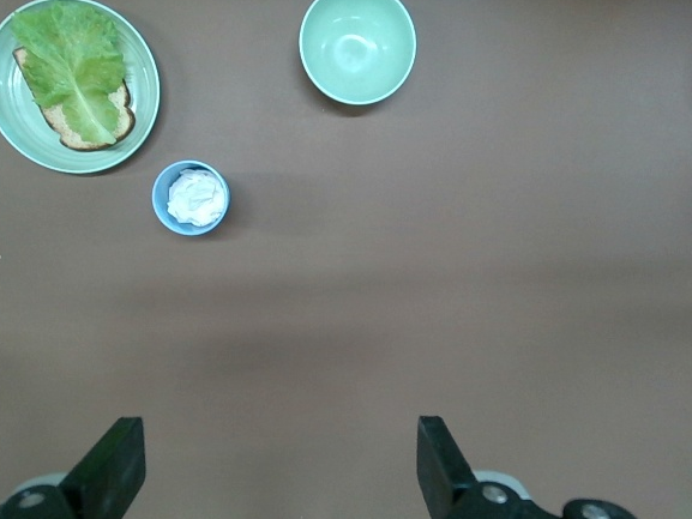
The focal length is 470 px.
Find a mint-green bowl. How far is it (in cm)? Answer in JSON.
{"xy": [357, 42], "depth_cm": 56.5}
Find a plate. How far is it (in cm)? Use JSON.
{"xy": [13, 110], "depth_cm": 54.6}
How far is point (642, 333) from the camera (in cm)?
66.5
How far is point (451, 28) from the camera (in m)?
0.585
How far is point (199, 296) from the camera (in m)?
0.611
